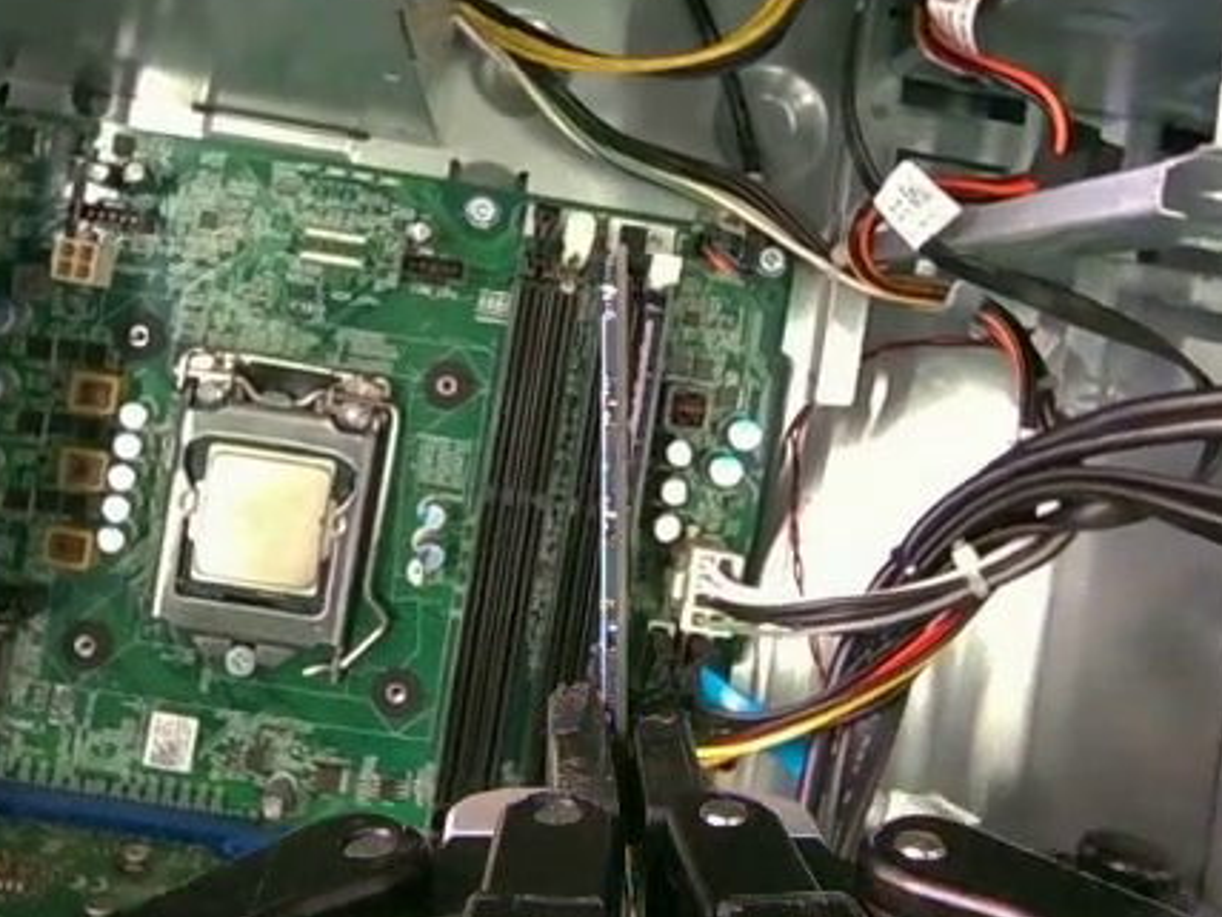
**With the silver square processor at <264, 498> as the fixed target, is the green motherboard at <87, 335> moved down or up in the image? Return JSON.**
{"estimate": "down"}

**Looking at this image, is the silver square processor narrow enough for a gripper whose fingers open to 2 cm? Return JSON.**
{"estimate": false}

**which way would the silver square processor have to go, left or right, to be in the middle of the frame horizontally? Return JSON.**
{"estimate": "right"}

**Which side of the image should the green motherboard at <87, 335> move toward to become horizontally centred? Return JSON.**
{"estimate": "right"}

